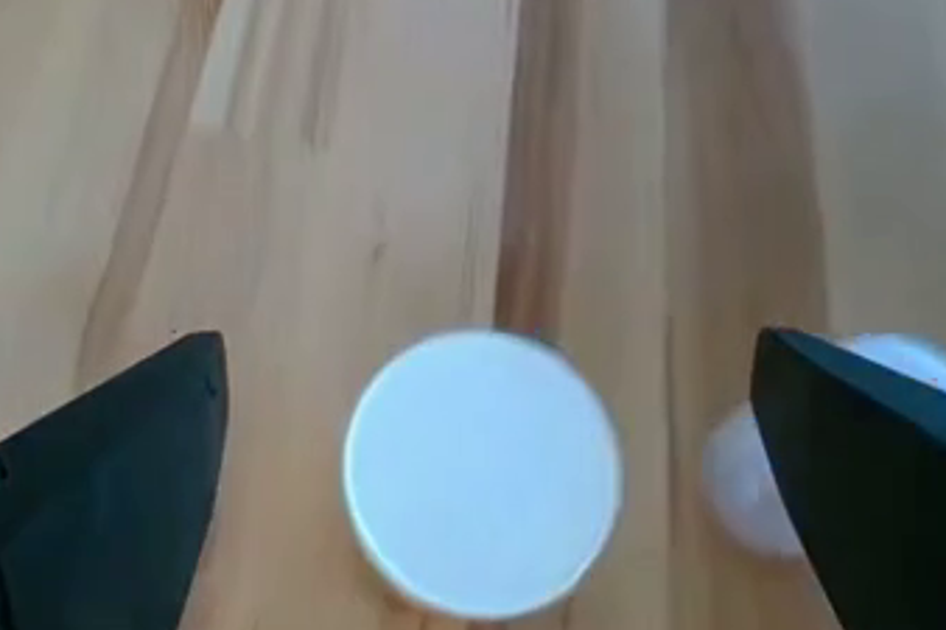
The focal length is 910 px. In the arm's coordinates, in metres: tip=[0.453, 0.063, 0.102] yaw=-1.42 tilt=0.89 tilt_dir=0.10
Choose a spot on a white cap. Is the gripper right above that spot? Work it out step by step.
White cap: pixel (485, 469)
Going straight down, the gripper lands at: (470, 459)
Error right in the picture ≈ 0.002 m
Error up in the picture ≈ -0.001 m
Picture right, in the arm's axes = (cos(yaw), sin(yaw)) = (cos(-1.42), sin(-1.42)) = (0.150, -0.989)
Picture up, in the arm's axes = (-sin(yaw), cos(yaw)) = (0.989, 0.150)
Move = error right × picture right + error up × picture up = 0.002 × (0.150, -0.989) + (-0.001) × (0.989, 0.150) = (-0.001, -0.002) m
Goal = tip + move = (0.453, 0.063) + (-0.001, -0.002) = (0.452, 0.061) m
Length of the move = √((-0.001)² + (-0.002)²) = 0.002 m
Lined up (within 0.02 m)? 0.002 < 0.02, so yes
